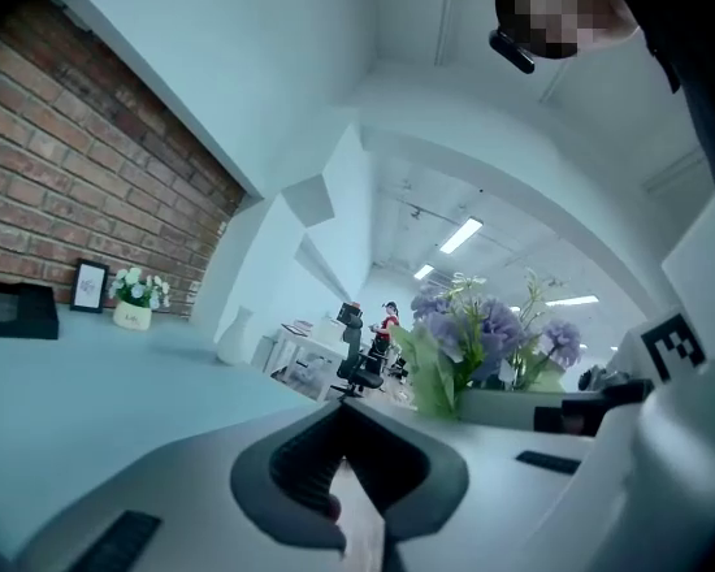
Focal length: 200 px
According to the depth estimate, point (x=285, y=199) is 0.92 m from the camera.
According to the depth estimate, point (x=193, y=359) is 0.46 m from the camera.
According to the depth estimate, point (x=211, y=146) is 0.51 m from the camera.
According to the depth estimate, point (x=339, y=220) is 1.91 m from the camera.
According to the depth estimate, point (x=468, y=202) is 2.54 m from the camera.
